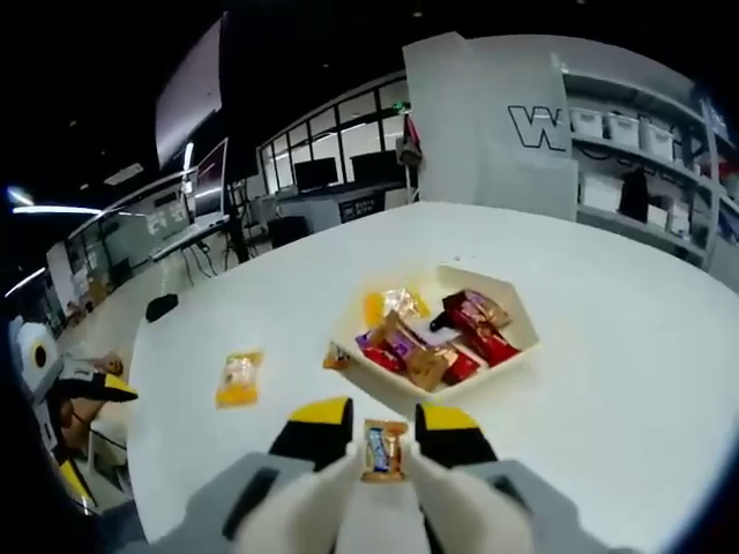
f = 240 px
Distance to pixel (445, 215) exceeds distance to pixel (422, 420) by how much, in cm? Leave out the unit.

70.5

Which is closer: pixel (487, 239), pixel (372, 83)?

pixel (487, 239)

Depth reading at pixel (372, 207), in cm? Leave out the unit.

229.2

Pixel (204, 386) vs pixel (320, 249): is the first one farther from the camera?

Nope.

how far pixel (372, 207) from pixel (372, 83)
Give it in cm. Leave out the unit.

225.6

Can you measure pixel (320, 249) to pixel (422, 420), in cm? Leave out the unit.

54.2

